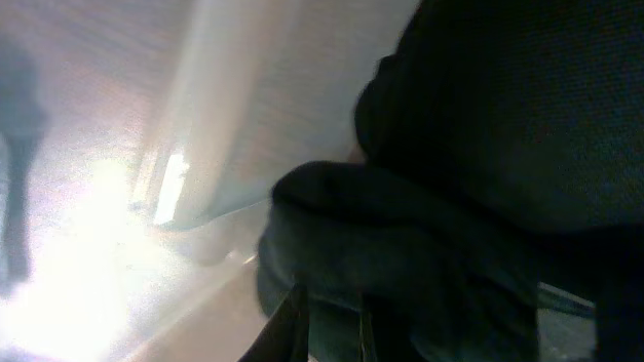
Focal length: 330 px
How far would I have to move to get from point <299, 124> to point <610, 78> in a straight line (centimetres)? 11.7
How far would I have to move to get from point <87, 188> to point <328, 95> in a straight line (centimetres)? 17.2
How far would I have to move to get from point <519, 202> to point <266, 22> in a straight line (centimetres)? 13.4
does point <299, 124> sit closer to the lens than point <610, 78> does no
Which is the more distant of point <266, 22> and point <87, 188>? point <87, 188>
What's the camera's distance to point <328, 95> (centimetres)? 15.2
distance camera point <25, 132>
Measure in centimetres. 21.8
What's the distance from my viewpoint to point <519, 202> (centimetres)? 13.4
